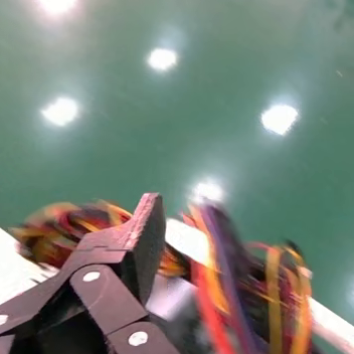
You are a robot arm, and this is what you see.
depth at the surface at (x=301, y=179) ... 190 cm.
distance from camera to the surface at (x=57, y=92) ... 209 cm.
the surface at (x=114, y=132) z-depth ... 196 cm.
